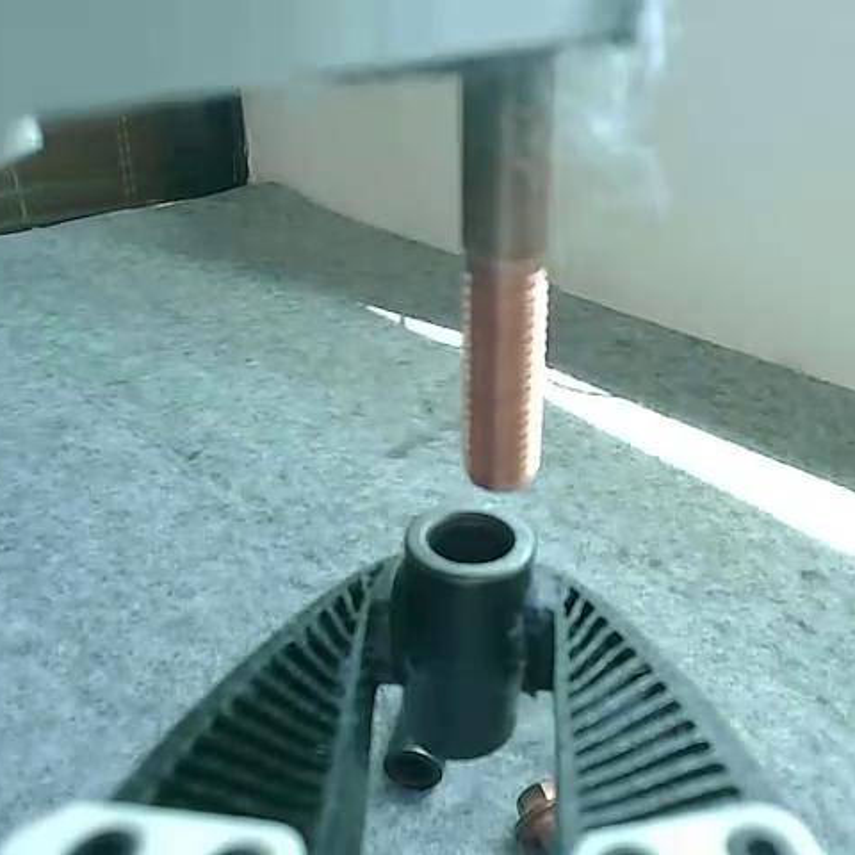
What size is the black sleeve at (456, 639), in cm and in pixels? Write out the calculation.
Actual span ≈ 3.8 cm
Edge pixels: (443, 759), (471, 508)
Apparent span = √((471 - 443)² + (759 - 508)²) = 253 px
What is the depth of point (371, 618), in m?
0.111
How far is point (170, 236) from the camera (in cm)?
62.2
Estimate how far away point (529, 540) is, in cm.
11.4
